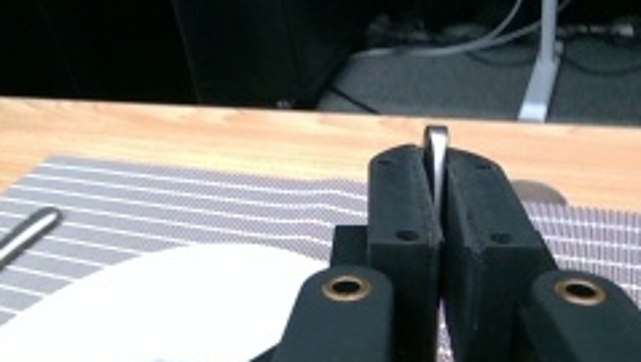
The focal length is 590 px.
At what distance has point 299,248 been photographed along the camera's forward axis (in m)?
0.308

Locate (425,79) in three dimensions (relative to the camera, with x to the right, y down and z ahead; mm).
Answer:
(321, -311, 1746)

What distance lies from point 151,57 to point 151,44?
3.7cm

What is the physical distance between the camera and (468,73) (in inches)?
67.96

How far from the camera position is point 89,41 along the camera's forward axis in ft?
4.863

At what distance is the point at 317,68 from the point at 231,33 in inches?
11.22

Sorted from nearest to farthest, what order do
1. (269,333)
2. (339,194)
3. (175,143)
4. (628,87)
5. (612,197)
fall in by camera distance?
(269,333) < (612,197) < (339,194) < (175,143) < (628,87)

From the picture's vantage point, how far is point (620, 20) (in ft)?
5.775

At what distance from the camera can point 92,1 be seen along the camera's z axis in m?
1.414

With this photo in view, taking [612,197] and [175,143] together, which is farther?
[175,143]

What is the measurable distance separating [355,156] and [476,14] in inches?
66.87

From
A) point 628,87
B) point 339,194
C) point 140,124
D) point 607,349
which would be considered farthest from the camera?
point 628,87

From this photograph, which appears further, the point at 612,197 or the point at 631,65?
the point at 631,65

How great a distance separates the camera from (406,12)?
2031 millimetres

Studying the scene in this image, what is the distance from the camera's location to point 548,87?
1514mm

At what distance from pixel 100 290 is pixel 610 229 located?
24.7 centimetres

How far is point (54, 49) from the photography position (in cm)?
144.1

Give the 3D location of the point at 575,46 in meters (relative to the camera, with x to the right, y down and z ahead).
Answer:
(0.791, -0.416, 1.722)

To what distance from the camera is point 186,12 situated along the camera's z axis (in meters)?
1.368

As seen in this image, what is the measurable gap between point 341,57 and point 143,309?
5.299ft

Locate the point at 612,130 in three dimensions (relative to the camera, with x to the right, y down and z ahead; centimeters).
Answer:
(17.9, -3.1, 33.9)

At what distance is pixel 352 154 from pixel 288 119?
0.235 ft

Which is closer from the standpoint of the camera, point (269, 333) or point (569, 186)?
point (269, 333)
